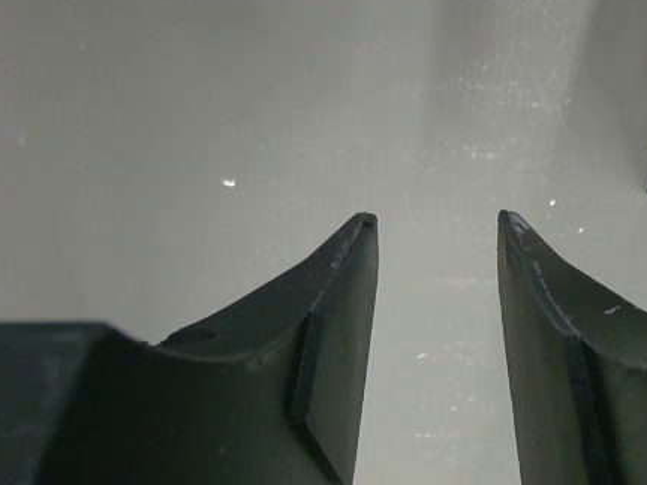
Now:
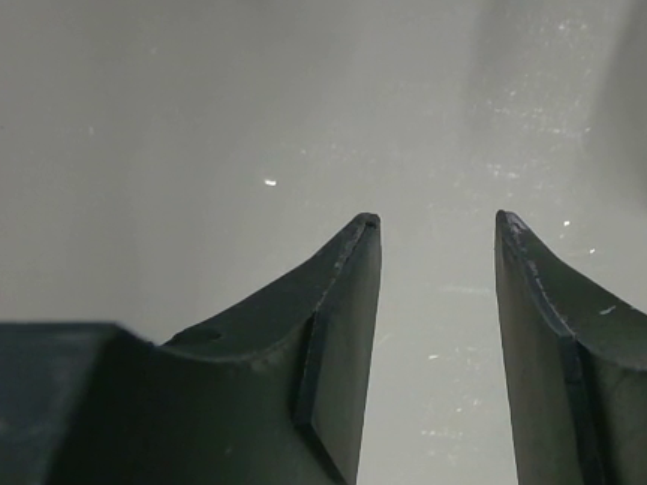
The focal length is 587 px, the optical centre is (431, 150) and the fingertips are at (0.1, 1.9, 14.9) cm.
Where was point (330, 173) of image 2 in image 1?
[295, 168]
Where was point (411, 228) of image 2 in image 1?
[390, 220]
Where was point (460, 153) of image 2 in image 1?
[433, 136]
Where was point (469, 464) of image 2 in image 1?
[468, 464]
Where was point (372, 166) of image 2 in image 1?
[339, 157]
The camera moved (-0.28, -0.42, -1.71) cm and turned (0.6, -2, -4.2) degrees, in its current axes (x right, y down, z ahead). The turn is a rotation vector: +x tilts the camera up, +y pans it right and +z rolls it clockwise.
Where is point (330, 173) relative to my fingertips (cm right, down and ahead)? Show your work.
In image 1: (295, 168)
Lens distortion: small
Corrected for the turn = (295, 168) rotated by (-0.6, 2, 4.2) degrees = (315, 165)
Shift in x = 315 − 330 = -15 px
Pixels from centre = 315 − 431 = -116 px
Depth = (focal length × move right − pixels from centre × move ahead) / shift = (587 × (-0.28) − (-116) × (-1.71)) / (-15) = (-164.36 − 198.36) / (-15) = -362.72 / (-15) = 24.2 cm
Right of the camera = (x − centre x) × depth / focal length = (330 − 431) × 24.2 / 587 = -4.2 cm
Down from the camera = (y − centre y) × depth / focal length = (173 − 150) × 24.2 / 587 = 0.9 cm
From the fingertips = (right, down, depth) − fingertips = (-4.2, 0.9, 24.2) − (0.1, 1.9, 14.9) = (-4.3, -1.0, 9.3) cm
Between the fingers? no
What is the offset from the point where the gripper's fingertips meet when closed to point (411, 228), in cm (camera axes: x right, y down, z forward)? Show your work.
In image 1: (390, 220)
Lens distortion: small
Corrected for the turn = (390, 220) rotated by (-0.6, 2, 4.2) degrees = (405, 224)
Shift in x = 405 − 411 = -6 px, too small to triangulate
Depth ≈ 25.5 cm
Right of the camera = (x − centre x) × depth / focal length = (411 − 431) × 25.5 / 587 = -0.9 cm
Down from the camera = (y − centre y) × depth / focal length = (228 − 150) × 25.5 / 587 = 3.4 cm
From the fingertips = (right, down, depth) − fingertips = (-0.9, 3.4, 25.5) − (0.1, 1.9, 14.9) = (-1.0, 1.5, 10.6) cm
Between the fingers? no
